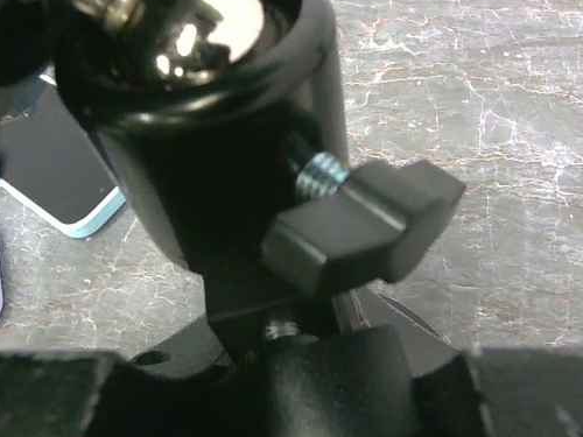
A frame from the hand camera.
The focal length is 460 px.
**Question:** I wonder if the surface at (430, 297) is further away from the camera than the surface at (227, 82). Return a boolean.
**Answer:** true

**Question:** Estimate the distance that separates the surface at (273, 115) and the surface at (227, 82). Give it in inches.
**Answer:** 0.3

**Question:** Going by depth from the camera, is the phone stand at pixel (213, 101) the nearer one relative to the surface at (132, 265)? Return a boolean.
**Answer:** true

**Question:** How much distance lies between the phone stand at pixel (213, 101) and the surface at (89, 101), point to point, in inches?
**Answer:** 0.7

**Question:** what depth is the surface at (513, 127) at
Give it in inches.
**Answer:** 9.3

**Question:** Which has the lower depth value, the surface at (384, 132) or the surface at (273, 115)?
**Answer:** surface at (273, 115)

